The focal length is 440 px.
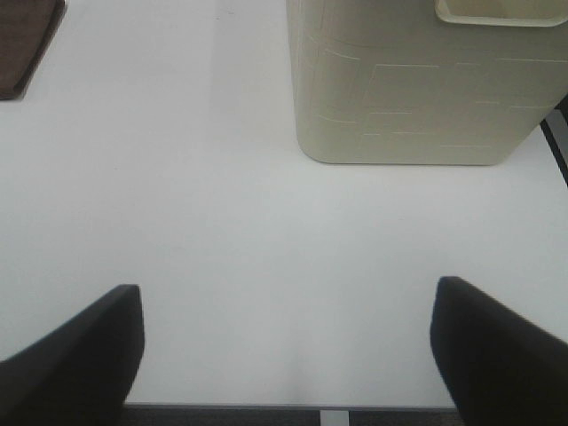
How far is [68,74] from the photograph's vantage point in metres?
0.47

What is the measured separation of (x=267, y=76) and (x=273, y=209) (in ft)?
0.56

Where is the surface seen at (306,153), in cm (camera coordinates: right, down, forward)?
(2.2, -4.3, 42.7)

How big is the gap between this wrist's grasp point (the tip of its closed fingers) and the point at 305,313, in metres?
0.23

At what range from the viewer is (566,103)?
1.623 feet

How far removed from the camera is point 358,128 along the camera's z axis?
0.38 metres

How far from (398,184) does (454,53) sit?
0.14 metres

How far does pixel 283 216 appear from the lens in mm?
390

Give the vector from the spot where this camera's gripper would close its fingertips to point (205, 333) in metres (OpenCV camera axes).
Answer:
(-0.058, 0.069, 0.209)

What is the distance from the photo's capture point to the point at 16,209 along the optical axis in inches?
14.78

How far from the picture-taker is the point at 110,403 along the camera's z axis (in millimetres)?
99

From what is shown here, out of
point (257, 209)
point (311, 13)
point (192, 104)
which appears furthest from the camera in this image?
point (192, 104)

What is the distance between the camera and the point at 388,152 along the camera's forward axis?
408 millimetres

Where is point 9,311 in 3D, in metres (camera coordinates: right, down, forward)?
(-0.202, 0.083, 0.329)

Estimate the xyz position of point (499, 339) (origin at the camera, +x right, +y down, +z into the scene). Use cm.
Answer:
(4.2, 2.8, 8.9)

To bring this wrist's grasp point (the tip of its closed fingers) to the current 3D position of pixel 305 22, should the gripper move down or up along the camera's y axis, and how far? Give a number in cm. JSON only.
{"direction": "up", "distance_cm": 15.8}

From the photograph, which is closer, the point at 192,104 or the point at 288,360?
the point at 288,360

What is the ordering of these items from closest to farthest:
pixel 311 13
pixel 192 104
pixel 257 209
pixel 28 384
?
pixel 28 384 < pixel 311 13 < pixel 257 209 < pixel 192 104

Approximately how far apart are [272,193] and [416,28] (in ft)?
0.60

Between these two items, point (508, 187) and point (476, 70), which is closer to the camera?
point (476, 70)

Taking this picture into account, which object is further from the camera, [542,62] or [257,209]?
[257,209]

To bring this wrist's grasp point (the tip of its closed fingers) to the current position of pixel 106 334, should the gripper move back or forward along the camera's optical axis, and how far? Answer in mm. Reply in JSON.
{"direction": "back", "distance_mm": 24}

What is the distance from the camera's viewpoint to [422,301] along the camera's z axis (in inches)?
14.01

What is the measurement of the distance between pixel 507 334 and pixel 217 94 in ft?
1.37

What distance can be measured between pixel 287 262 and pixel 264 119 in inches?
6.33

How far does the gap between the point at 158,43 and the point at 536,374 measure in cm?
50.8

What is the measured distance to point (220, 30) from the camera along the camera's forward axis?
52.4cm
